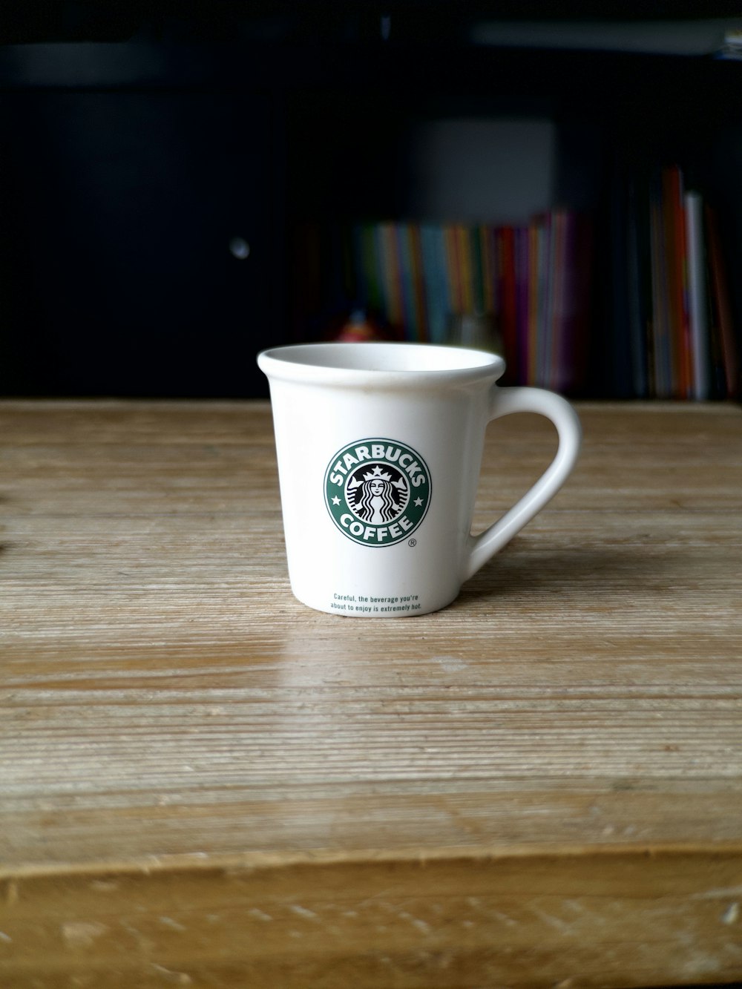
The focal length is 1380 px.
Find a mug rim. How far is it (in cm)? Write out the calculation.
Pixel: (378, 363)
Edge pixels: (257, 361), (503, 365)
Span in pixels = √((503 − 257)² + (365 − 361)²) = 246 px
Real span ≈ 7.9 cm
Distance from the camera = focal length × real span ÷ span in pixels = 1380 × 7.9 ÷ 246 = 44.3 cm
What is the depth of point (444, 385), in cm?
39.2
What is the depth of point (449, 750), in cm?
34.1
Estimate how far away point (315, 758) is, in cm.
33.8
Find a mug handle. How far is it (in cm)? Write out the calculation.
Pixel: (545, 481)
Edge pixels: (466, 579), (553, 394)
Span in pixels = √((553 − 466)² + (579 − 394)²) = 204 px
Real span ≈ 6.4 cm
Distance from the camera = focal length × real span ÷ span in pixels = 1380 × 6.4 ÷ 204 = 43.3 cm
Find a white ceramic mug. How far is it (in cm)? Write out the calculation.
Pixel: (394, 471)
Edge pixels: (332, 613), (444, 349)
Span in pixels = √((444 − 332)² + (613 − 349)²) = 287 px
Real span ≈ 8.4 cm
Distance from the camera = focal length × real span ÷ span in pixels = 1380 × 8.4 ÷ 287 = 40.4 cm
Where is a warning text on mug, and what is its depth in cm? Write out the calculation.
Pixel: (375, 603)
Edge pixels: (332, 603), (421, 605)
Span in pixels = √((421 − 332)² + (605 − 603)²) = 89 px
Real span ≈ 2.7 cm
Distance from the camera = focal length × real span ÷ span in pixels = 1380 × 2.7 ÷ 89 = 41.9 cm
